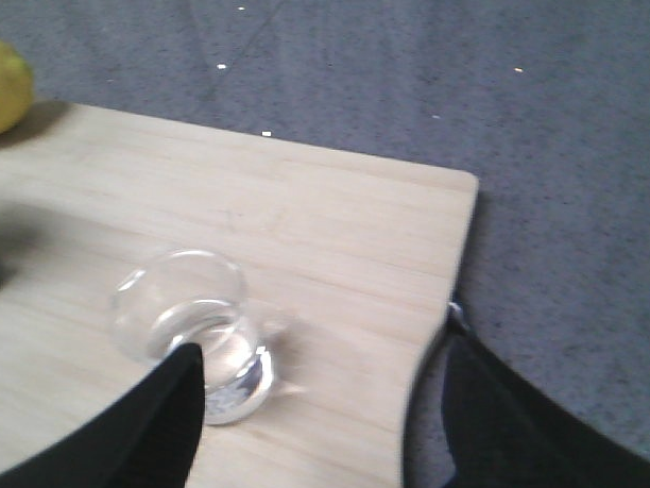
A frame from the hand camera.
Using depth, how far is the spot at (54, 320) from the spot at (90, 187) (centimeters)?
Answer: 9.6 centimeters
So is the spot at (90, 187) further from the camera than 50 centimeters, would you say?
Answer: nope
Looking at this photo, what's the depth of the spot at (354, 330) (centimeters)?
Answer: 23.7 centimeters
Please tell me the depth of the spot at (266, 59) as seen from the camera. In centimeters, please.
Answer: 43.7 centimeters
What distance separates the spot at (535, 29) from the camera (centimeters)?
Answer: 42.6 centimeters
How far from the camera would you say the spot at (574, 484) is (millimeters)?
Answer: 64 millimeters
